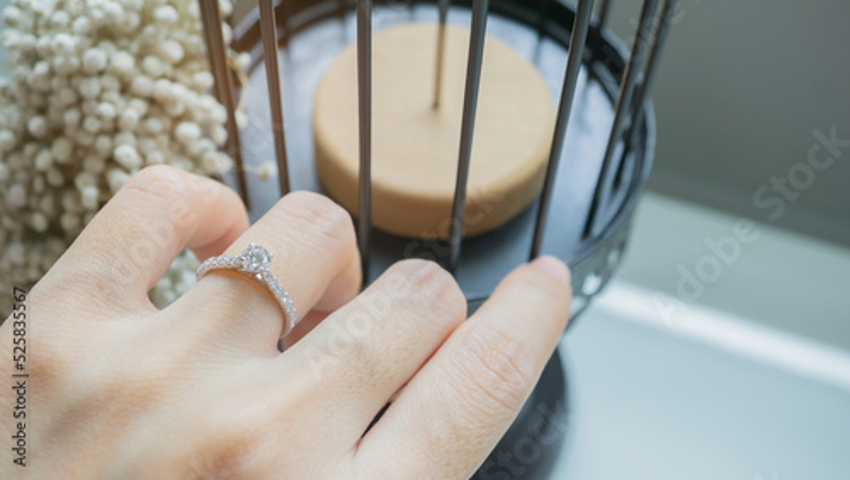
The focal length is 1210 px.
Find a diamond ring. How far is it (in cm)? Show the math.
Pixel: (257, 273)
Endpoints: (220, 256), (294, 305)
Size in the image = sqrt((294 - 220)^2 + (305 - 256)^2) = 89 px
Physical size ≈ 1.8 cm
Depth = focal length * physical size / size in the image = 1210 * 1.8 / 89 = 24.5 cm
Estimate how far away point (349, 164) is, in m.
0.293
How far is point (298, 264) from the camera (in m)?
0.248
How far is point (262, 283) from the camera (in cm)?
24.2
